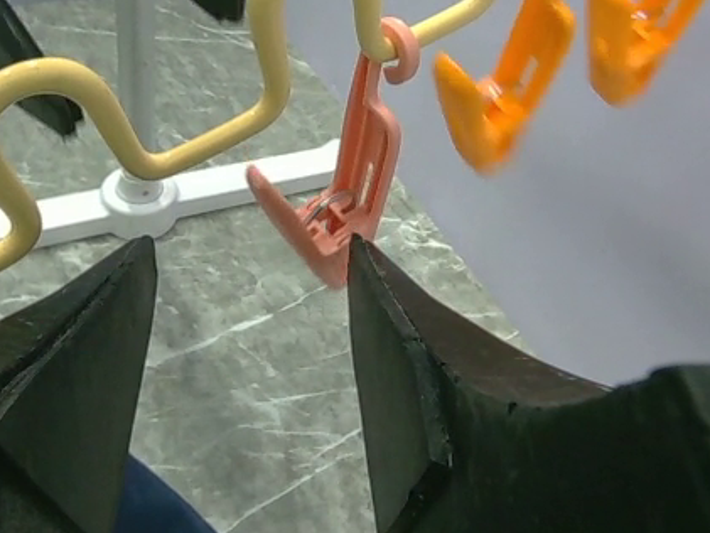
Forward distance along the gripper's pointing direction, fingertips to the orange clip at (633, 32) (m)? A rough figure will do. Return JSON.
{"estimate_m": 0.05}
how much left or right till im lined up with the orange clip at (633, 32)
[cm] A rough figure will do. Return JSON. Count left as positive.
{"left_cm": -10}
